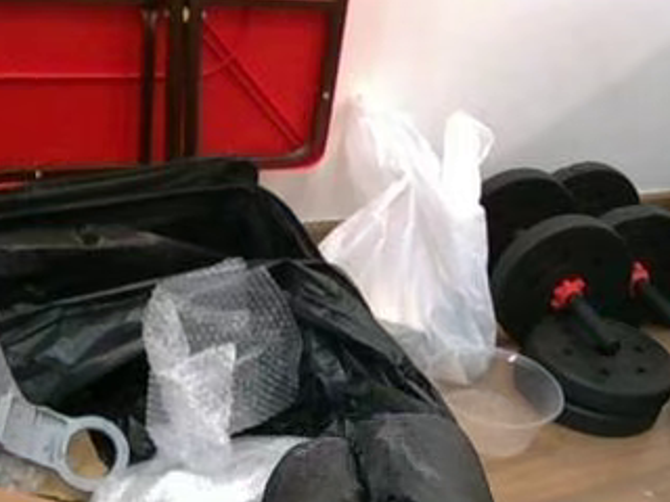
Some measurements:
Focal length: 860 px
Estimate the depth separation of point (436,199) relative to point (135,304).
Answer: 39.0 cm
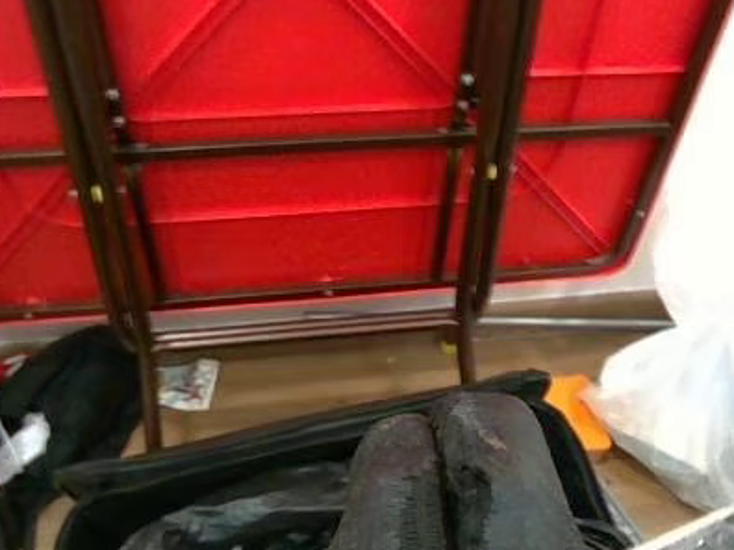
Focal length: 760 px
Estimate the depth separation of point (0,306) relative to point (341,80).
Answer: 13.2 cm
